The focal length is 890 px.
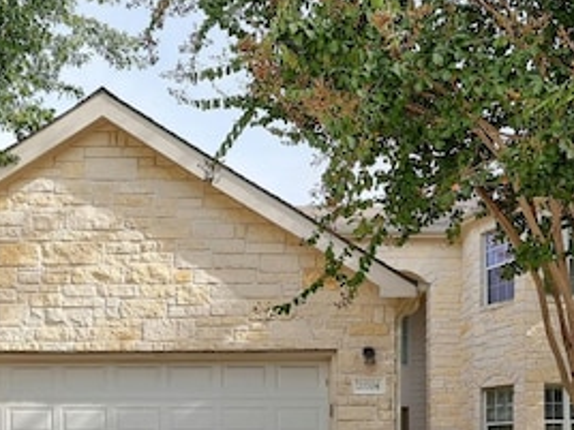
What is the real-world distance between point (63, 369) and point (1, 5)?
5828 mm

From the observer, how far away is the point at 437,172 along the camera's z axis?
7432 mm

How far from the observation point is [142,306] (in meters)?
11.2

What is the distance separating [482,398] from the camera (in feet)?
58.4

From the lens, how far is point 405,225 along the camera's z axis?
773 cm

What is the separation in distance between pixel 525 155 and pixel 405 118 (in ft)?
3.36

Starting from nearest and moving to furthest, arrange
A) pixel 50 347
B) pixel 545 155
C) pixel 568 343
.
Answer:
pixel 545 155, pixel 568 343, pixel 50 347

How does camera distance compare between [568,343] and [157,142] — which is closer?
[568,343]

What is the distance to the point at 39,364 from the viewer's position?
1143 centimetres

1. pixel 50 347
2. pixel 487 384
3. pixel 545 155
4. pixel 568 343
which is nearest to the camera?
pixel 545 155

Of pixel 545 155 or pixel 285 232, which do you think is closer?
pixel 545 155

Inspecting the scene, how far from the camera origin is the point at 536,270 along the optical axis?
7.05 meters

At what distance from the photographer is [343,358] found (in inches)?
437

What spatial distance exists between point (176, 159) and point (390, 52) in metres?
5.52

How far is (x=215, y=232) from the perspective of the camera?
11444 mm

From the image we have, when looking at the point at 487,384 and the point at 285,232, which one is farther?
the point at 487,384

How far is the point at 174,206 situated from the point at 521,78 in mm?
6234

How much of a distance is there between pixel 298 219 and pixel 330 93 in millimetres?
4883

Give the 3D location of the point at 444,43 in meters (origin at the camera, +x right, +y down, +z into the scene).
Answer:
(1.11, -1.20, 6.40)

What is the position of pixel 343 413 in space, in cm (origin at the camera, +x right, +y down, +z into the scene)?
(71, 248, 1100)

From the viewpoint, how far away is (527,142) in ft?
20.1

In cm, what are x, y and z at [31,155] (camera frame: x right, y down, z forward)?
(-326, -75, 1145)

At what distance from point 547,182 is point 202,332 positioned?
5.97 metres
